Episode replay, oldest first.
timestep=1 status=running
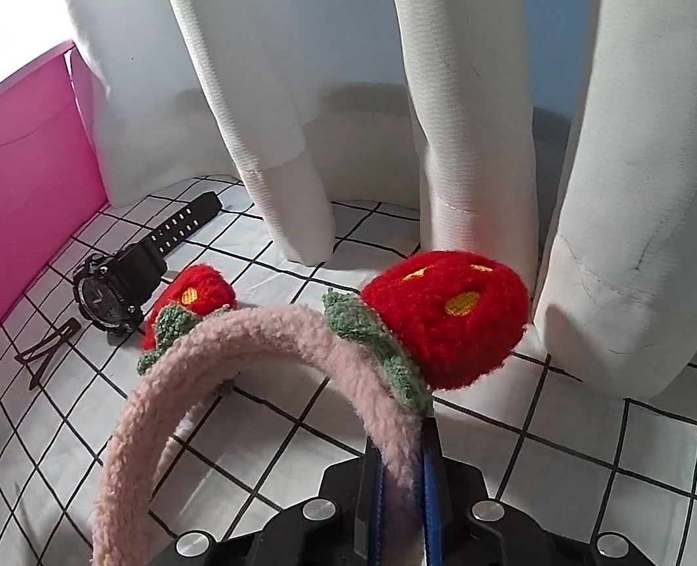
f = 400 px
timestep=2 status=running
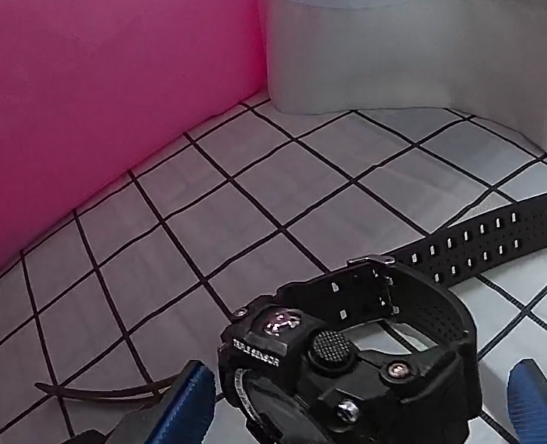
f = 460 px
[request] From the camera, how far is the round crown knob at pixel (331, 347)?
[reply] Approximately 87 millimetres
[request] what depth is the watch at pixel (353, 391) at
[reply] Approximately 80 millimetres
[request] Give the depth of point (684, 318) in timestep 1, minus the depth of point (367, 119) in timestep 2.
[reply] -132 millimetres
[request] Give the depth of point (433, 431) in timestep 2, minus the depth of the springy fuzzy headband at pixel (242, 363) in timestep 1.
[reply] -63 millimetres
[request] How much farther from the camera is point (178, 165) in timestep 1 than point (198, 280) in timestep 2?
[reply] 175 millimetres
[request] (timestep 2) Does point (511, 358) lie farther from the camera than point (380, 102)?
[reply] No
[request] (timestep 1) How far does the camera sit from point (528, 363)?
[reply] Approximately 174 millimetres
